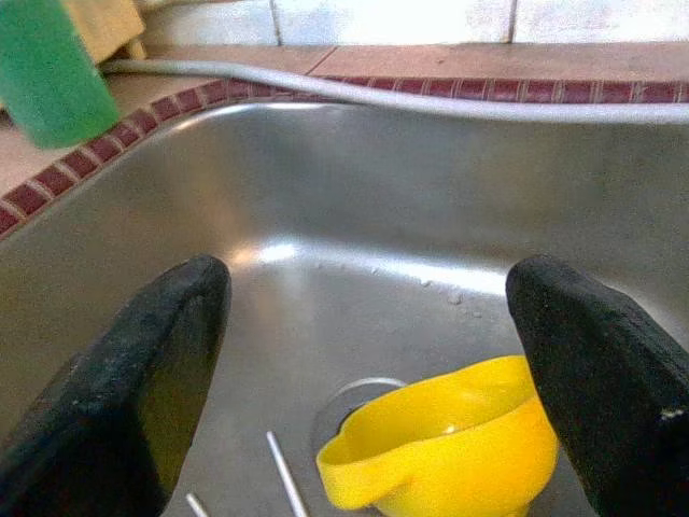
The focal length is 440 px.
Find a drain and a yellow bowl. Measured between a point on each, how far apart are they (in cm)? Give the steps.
Drain: at (352, 395), depth ≈ 29.1 cm
Yellow bowl: at (460, 444), depth ≈ 16.2 cm
Gap across the image ≈ 4.4 cm
Depth gap = 29.1 - 16.2 = 12.9 cm
Total distance = √(gap across the image² + depth gap²) = √(4.4² + 12.9²) = 13.6 cm
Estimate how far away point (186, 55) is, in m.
0.375
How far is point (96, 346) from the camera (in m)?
0.063
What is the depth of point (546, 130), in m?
0.233
